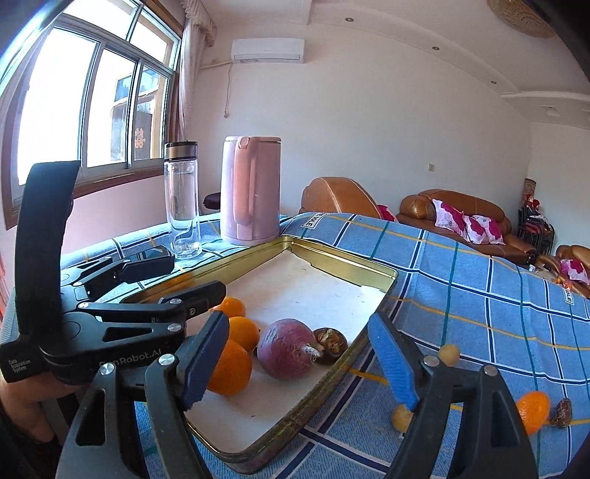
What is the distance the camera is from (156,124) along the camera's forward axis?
1620 millimetres

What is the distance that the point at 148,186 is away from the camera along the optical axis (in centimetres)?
144.1

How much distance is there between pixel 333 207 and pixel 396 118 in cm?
182.7

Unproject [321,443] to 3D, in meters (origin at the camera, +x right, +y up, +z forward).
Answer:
(0.017, -0.138, 0.121)

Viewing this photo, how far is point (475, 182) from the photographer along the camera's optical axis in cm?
241.0

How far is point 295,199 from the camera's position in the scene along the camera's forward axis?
2510 mm

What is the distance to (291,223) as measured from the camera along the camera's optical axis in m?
0.542

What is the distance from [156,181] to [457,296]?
1987 mm

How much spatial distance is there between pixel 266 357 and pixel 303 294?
147 millimetres

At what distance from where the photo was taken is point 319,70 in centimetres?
191.6

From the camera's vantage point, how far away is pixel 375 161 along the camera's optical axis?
2.363 meters

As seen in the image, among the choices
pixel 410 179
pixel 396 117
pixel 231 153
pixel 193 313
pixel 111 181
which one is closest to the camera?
pixel 193 313

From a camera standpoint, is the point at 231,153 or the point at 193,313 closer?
the point at 193,313

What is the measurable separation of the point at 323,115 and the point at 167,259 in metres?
2.518

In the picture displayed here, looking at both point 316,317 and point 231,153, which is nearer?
point 316,317

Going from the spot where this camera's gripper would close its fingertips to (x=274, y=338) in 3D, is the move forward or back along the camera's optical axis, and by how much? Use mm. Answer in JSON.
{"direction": "forward", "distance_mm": 33}

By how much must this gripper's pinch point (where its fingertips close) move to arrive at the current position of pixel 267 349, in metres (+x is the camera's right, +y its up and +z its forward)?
(-0.024, -0.036, 0.030)

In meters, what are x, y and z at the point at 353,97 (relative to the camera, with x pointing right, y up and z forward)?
(0.630, 1.764, 2.062)

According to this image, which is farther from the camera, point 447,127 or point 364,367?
point 447,127

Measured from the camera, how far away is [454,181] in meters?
2.422

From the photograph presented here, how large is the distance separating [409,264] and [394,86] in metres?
2.765

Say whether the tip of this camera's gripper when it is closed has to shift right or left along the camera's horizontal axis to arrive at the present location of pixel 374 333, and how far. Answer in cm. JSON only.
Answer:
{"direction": "right", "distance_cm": 3.8}

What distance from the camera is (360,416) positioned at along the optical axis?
14.3 centimetres

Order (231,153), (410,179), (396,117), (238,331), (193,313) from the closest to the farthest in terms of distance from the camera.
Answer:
(193,313) < (238,331) < (231,153) < (396,117) < (410,179)

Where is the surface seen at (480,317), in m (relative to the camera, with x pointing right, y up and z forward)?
(0.275, -0.096, 0.249)

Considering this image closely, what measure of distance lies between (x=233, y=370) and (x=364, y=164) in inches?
103.02

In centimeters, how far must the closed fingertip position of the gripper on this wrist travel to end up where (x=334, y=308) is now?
15.9
